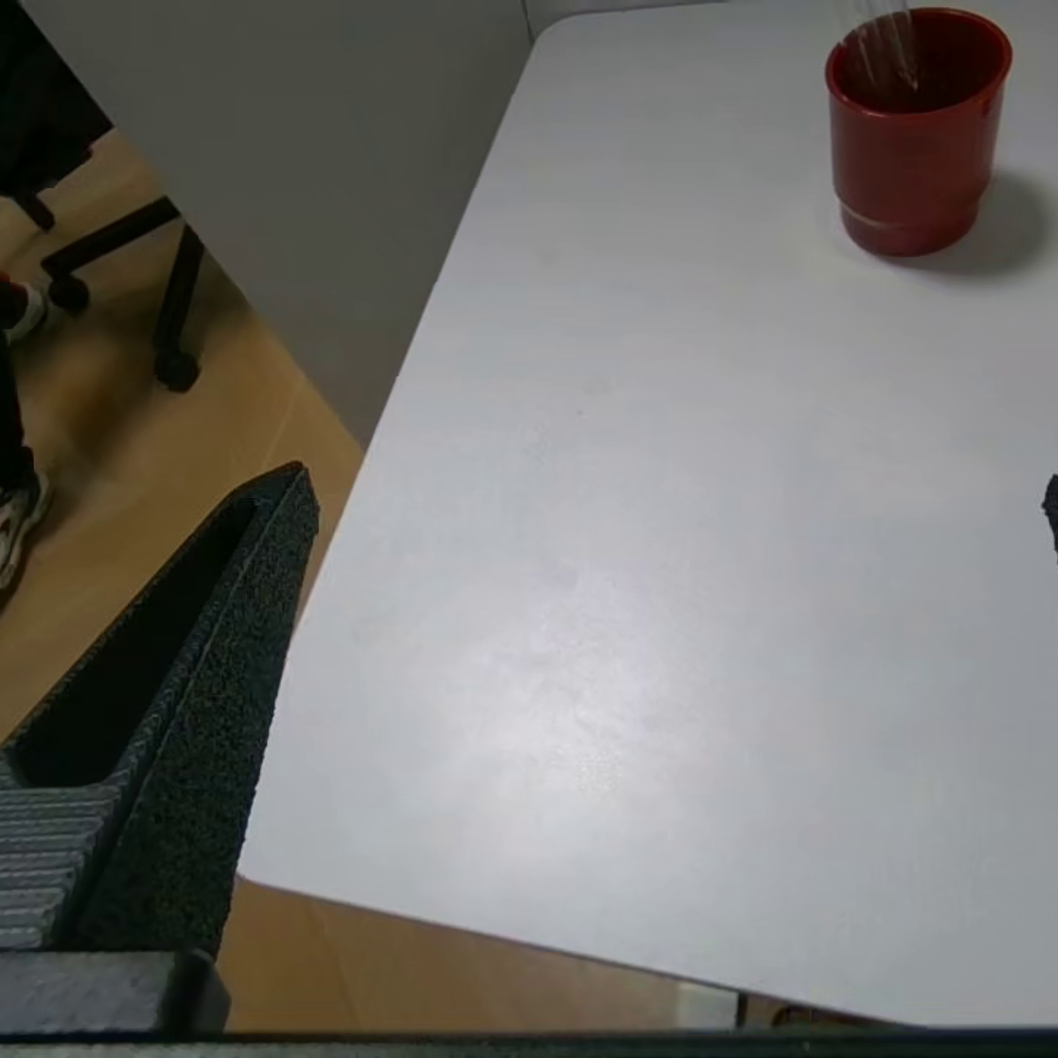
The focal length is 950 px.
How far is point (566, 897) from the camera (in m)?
0.361
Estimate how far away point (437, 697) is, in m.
0.416
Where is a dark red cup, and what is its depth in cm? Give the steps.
Pixel: (911, 134)
Opposite edges: (832, 132), (997, 132)
Size in pixels = 997 - 832 = 165 px
True size ≈ 7.3 cm
Distance from the camera = focal length × true size / size in pixels = 950 × 7.3 / 165 = 42.0 cm
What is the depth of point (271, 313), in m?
1.074
